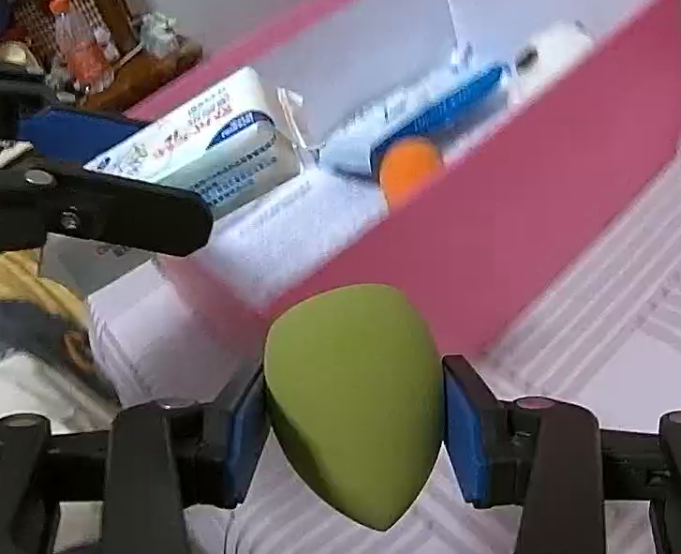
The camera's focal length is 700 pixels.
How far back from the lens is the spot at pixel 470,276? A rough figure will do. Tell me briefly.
Approximately 0.29 m.
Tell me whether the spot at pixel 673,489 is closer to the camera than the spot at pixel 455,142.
Yep.
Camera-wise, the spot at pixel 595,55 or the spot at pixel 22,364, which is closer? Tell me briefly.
The spot at pixel 595,55, it seems.
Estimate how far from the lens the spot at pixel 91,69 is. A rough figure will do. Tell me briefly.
Roughly 1.06 m from the viewpoint.
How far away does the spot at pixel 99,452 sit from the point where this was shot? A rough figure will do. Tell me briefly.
That's 0.10 m.
